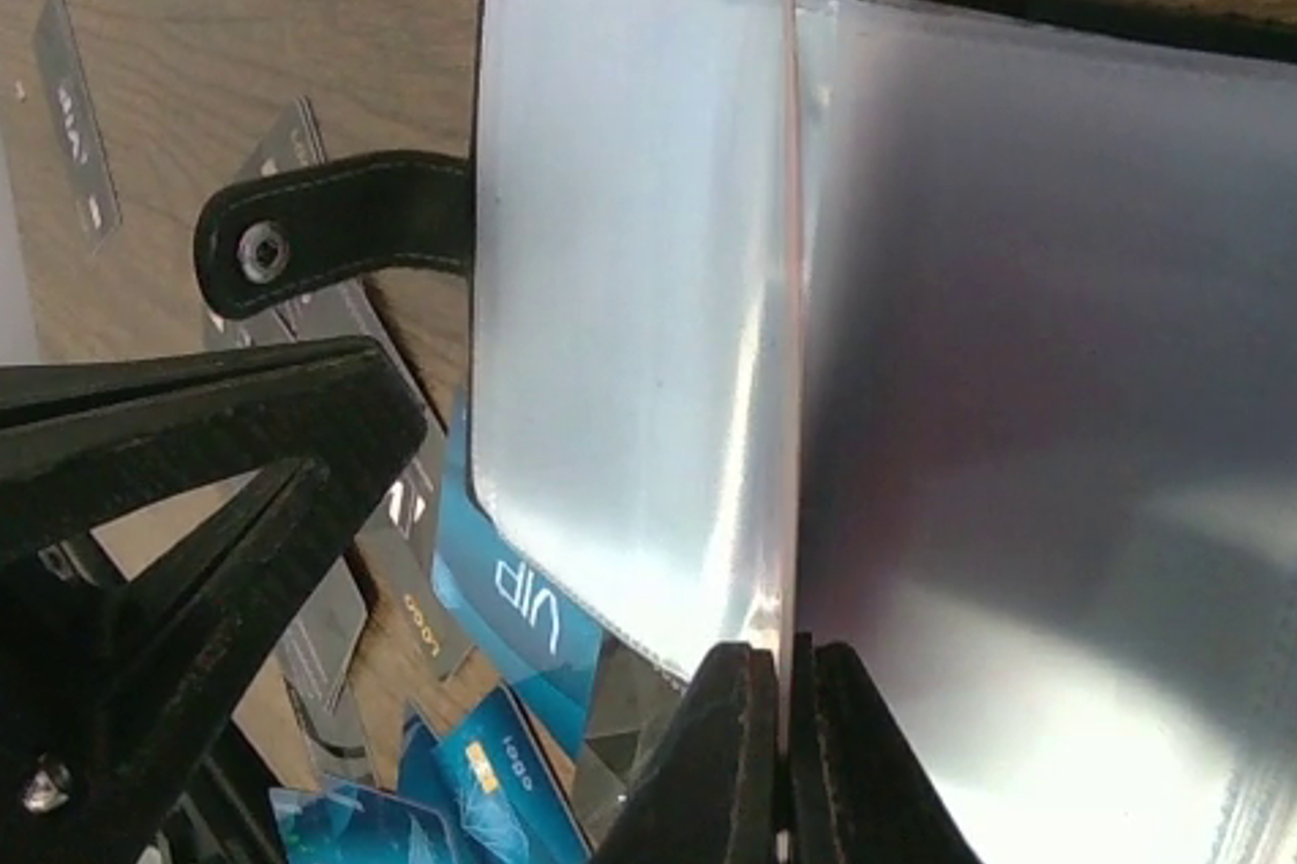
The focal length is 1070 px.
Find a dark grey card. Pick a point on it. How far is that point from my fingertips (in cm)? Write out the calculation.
Where the fingertips would meet: at (780, 705), depth ≈ 9.5 cm
Dark grey card: at (55, 47), depth ≈ 37.9 cm
Ahead = object depth − fingertip depth = 37.9 − 9.5 = 28.4 cm
Right of the fingertips ≈ -25.7 cm
Down from the fingertips ≈ -13.3 cm
Distance = √(ahead² + right² + down²) = √(28.4² + (-25.7)² + (-13.3)²) = 40.5 cm
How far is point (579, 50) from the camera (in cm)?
14.2
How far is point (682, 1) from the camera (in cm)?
12.7
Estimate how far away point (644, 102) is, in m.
0.135
